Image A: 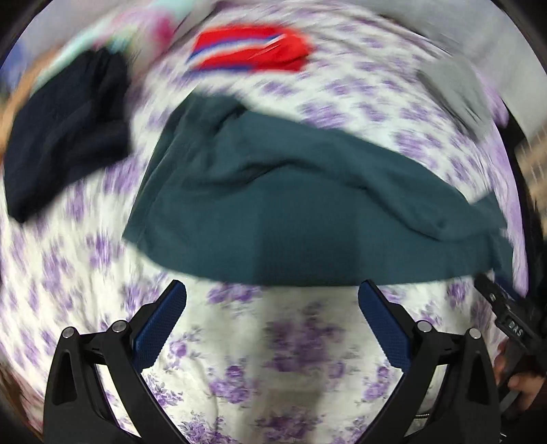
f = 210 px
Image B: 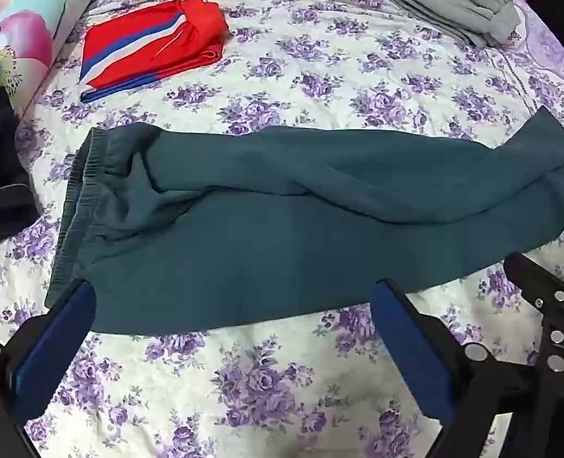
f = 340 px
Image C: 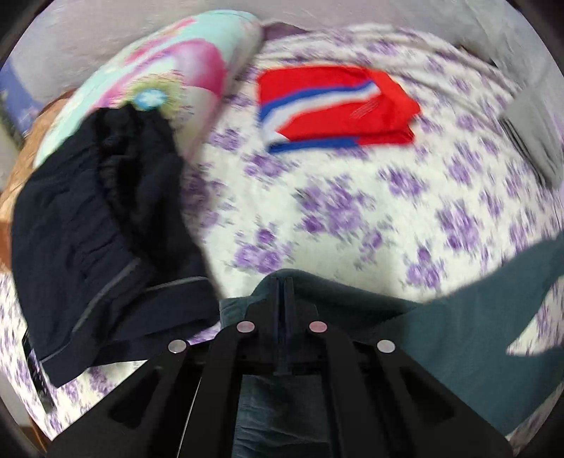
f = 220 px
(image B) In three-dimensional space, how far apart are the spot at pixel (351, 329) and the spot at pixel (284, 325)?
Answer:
5.4 cm
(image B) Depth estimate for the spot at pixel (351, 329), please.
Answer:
26.1 cm
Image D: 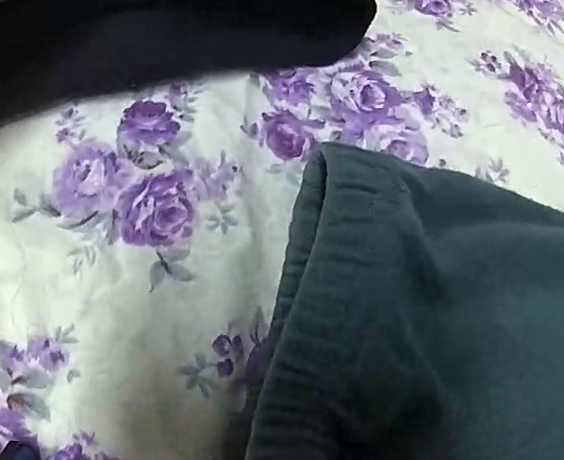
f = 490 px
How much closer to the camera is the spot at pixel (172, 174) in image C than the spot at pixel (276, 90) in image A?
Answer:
12.6 cm
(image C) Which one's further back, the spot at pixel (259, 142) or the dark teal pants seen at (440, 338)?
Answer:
The spot at pixel (259, 142)
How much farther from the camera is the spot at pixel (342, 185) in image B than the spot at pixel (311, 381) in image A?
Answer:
14.6 cm
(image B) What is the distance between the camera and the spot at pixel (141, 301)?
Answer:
26.8 cm
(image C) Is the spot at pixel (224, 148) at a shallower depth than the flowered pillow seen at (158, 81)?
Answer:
No
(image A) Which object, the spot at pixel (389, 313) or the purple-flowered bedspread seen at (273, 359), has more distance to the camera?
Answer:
The purple-flowered bedspread seen at (273, 359)
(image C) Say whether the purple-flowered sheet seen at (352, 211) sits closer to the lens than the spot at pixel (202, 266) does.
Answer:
No
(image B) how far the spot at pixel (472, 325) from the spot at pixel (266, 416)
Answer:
19.4 cm
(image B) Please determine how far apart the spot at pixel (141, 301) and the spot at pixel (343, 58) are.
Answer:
40.4 cm
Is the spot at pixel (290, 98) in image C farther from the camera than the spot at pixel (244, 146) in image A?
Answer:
Yes
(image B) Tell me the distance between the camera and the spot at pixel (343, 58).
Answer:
42.9 cm
